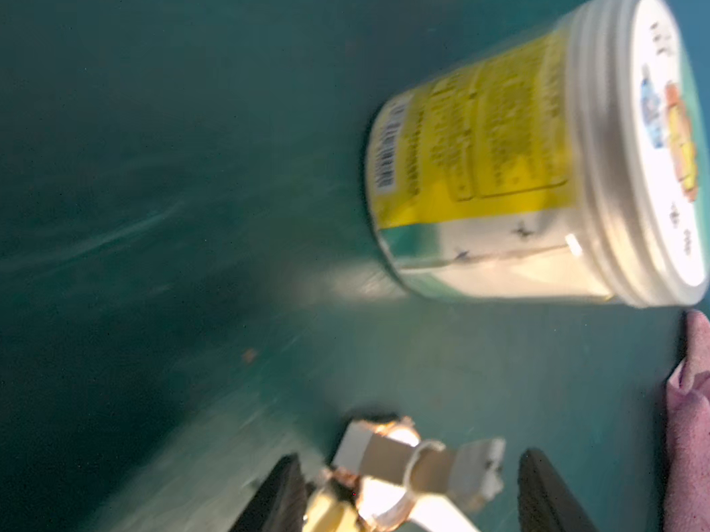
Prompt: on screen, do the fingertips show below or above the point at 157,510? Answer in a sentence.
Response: The fingertips appear above the point at 157,510 in the picture.

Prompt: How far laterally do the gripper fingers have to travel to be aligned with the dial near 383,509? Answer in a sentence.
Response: The sideways correction needed to align the end effector with the dial near 383,509 is 0.9cm left.

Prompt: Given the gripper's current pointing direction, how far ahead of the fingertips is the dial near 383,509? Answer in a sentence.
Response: Ignoring sideways offset, the dial near 383,509 is ahead of the fingertips along the approach axis by 2.2cm.

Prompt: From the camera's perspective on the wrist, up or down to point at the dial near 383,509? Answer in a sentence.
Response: Going by the hand-eye camera, the hand must shift toward the dial near 383,509 down.

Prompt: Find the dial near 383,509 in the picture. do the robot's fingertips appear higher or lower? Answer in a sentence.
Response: In the picture, the robot's fingertips appear higher than the dial near 383,509.

